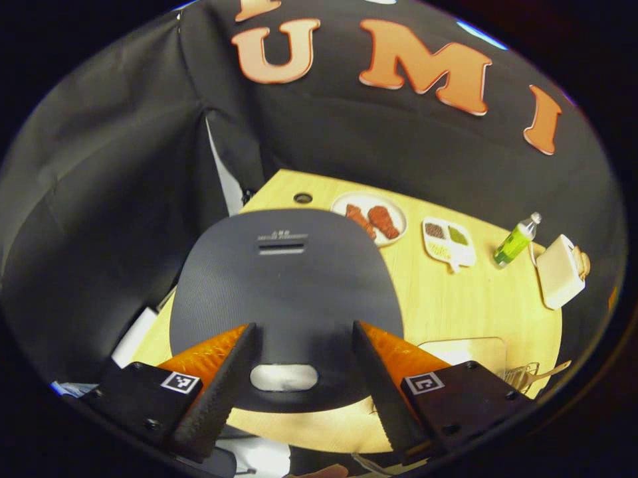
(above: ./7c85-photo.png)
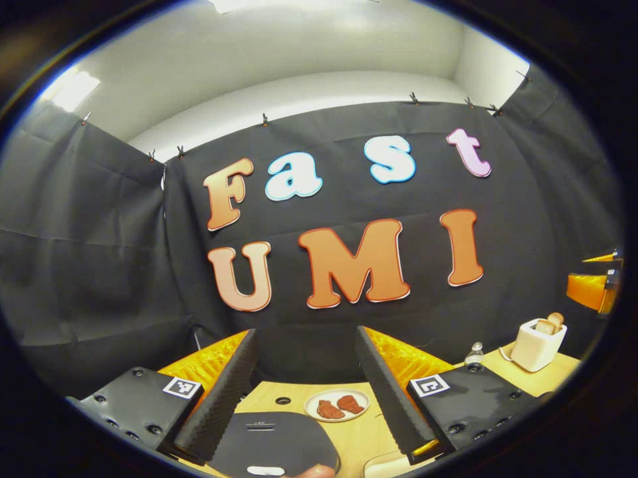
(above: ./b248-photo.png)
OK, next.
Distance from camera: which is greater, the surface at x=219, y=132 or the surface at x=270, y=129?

The surface at x=219, y=132.

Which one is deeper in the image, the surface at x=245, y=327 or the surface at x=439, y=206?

The surface at x=245, y=327.

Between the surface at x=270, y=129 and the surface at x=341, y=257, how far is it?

0.805 metres.

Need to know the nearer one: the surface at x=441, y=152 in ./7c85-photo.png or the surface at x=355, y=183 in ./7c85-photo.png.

The surface at x=441, y=152 in ./7c85-photo.png.

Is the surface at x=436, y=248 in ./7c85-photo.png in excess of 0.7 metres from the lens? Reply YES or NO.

NO.

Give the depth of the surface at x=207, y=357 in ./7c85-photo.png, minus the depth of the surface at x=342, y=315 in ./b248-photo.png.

-0.632 metres.

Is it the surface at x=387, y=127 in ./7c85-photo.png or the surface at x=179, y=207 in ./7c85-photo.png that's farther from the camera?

The surface at x=179, y=207 in ./7c85-photo.png.

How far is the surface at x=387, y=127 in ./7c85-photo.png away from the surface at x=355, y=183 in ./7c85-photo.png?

0.275 metres.

